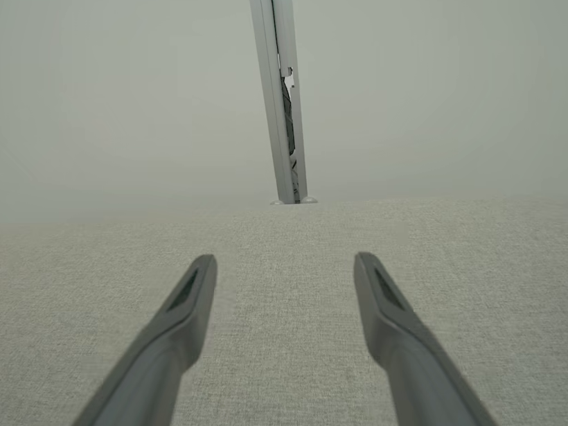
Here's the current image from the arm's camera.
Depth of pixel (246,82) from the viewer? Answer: The z-distance from the camera to pixel (246,82) is 65.2 centimeters.
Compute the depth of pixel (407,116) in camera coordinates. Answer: The photo places pixel (407,116) at a depth of 65.2 centimeters.
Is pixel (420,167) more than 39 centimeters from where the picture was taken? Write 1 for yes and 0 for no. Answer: 1
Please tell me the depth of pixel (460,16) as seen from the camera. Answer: Pixel (460,16) has a depth from the camera of 57.0 centimeters.
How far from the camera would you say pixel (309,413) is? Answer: Pixel (309,413) sits 18.5 centimeters from the camera.
